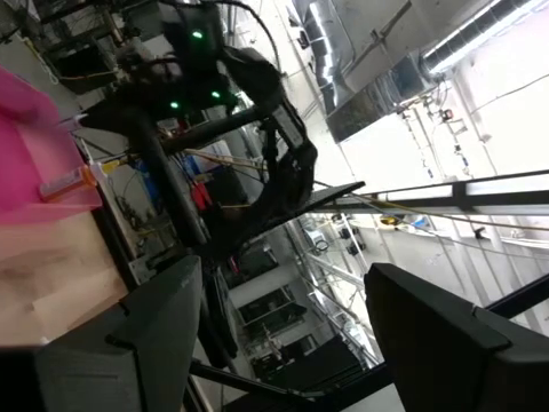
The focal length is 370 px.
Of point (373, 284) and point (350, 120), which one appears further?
point (350, 120)

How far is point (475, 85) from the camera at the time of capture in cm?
268.2

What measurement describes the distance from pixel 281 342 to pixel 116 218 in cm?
401.9

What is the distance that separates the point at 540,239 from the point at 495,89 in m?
1.140

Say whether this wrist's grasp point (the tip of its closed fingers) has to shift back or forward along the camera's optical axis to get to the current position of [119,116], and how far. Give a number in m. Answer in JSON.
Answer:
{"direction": "forward", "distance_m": 0.393}

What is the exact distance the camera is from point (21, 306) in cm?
37.1

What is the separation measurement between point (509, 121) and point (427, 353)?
298.5 centimetres

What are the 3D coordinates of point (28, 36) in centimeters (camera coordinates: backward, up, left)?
(-292.7, 140.3, 203.5)

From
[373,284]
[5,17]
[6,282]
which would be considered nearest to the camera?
[373,284]

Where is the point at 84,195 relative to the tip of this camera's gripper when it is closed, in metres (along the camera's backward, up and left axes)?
(-0.419, 0.036, 0.285)

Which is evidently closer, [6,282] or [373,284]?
[373,284]

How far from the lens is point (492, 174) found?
9.303ft

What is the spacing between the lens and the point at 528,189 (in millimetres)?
2565

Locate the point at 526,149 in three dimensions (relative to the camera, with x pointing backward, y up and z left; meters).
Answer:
(-2.527, 0.374, -1.662)

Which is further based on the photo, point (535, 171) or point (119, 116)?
point (535, 171)

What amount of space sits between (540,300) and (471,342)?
0.753 m

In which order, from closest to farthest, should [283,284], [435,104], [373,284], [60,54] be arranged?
[373,284], [435,104], [60,54], [283,284]

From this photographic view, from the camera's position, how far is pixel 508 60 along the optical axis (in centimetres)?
239.6

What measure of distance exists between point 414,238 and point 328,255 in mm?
1143

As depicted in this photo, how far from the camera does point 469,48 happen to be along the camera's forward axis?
7.311ft

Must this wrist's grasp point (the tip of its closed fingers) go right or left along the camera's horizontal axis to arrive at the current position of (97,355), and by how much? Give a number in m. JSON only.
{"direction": "left", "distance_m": 0.026}

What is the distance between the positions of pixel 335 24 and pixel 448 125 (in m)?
1.571

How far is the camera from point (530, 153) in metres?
2.512

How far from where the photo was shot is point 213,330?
3.097 ft

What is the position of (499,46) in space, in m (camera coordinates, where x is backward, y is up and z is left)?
(-2.418, 1.011, -1.420)

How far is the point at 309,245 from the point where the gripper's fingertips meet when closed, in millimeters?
4728

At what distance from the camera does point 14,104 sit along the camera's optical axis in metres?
0.504
